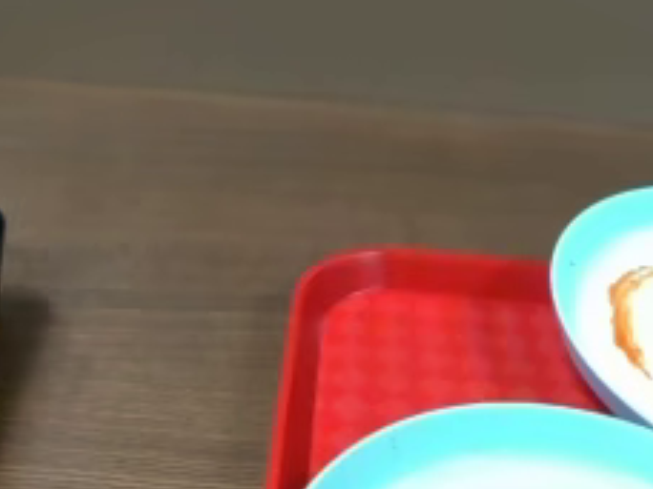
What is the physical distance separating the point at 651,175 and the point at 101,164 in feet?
1.054

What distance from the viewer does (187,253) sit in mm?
445

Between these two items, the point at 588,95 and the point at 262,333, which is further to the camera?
the point at 588,95

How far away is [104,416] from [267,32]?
0.324 metres

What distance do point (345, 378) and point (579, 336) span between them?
0.098 meters

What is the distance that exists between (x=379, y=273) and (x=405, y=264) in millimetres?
12

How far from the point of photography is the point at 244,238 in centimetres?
45.9

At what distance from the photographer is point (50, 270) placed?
1.391 feet

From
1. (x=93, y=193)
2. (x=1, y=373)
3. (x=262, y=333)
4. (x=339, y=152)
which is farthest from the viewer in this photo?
(x=339, y=152)

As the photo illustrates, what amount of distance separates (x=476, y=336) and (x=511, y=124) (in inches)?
9.43

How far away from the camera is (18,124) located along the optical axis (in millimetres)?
547

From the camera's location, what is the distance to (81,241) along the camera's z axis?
1.458 feet

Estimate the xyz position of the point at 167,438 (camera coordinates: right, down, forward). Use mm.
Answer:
(-58, 71, 341)

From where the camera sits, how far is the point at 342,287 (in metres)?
0.420

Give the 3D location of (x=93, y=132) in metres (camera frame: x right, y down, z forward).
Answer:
(-0.137, -0.066, 0.544)

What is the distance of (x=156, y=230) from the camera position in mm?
460

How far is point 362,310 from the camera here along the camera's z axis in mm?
413

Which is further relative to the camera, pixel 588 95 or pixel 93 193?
pixel 588 95

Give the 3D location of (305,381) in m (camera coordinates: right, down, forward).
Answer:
(-0.008, 0.053, 0.365)

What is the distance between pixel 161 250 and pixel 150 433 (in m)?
0.123

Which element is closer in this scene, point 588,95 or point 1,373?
point 1,373

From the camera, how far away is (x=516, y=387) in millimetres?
376

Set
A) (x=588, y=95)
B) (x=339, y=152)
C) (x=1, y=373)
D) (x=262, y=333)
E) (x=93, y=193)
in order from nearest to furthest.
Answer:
(x=1, y=373) < (x=262, y=333) < (x=93, y=193) < (x=339, y=152) < (x=588, y=95)
